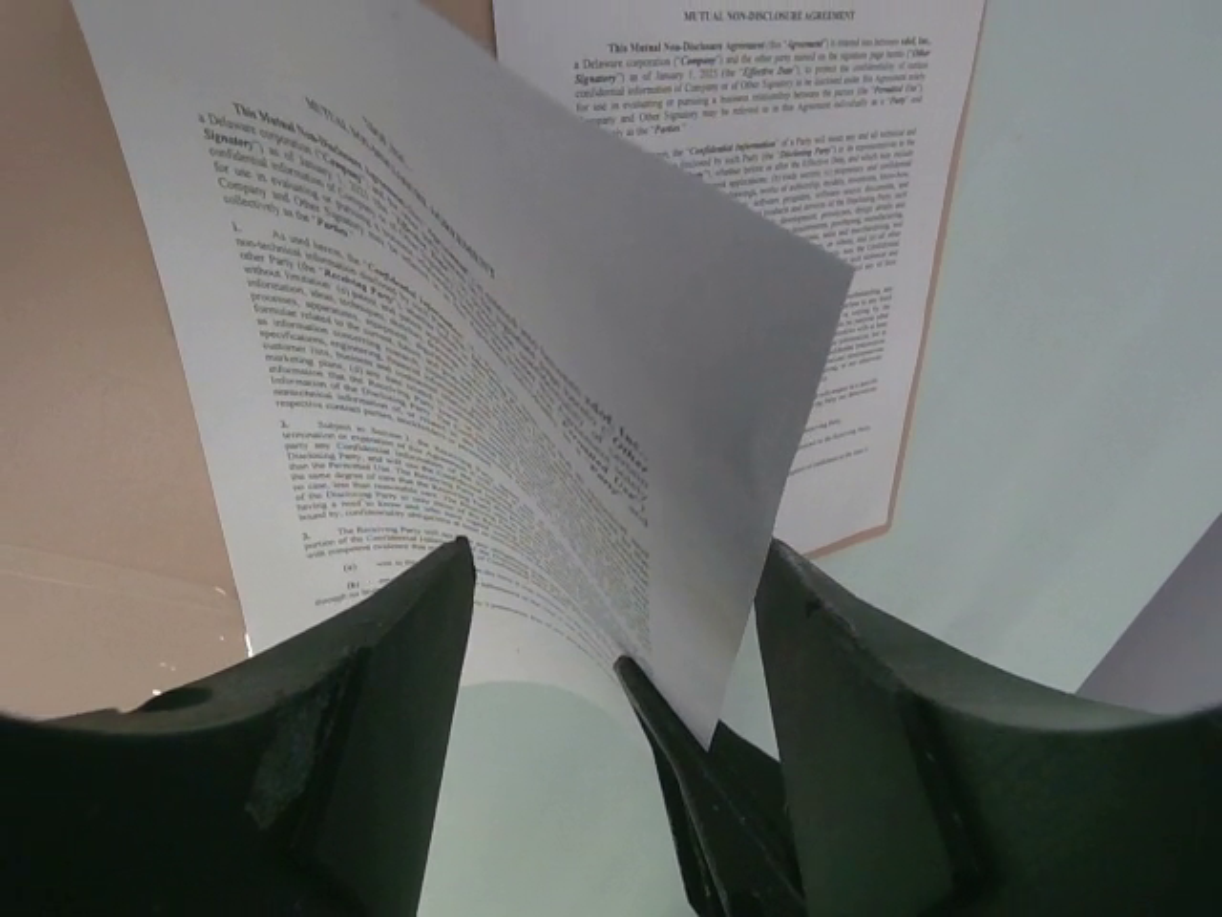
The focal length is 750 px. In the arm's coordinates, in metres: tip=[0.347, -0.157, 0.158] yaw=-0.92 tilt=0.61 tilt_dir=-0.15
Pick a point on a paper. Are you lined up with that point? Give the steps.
Paper: pixel (816, 109)
Spot straight below the gripper: (436, 336)
Offset right in the image ≈ 0.156 m
Offset up in the image ≈ 0.070 m
Image right, in the arm's axes = (cos(yaw), sin(yaw)) = (cos(-0.92), sin(-0.92)) = (0.606, -0.796)
Image up, in the arm's axes = (-sin(yaw), cos(yaw)) = (0.796, 0.606)
Move = offset right · image right + offset up · image up = 0.156 · (0.606, -0.796) + 0.070 · (0.796, 0.606) = (0.150, -0.082) m
New position = tip + move = (0.347, -0.157) + (0.150, -0.082) = (0.497, -0.239) m
Length of the move = √(0.150² + (-0.082)²) = 0.171 m
Lined up (within 0.02 m)? 0.171 ≥ 0.02, so no
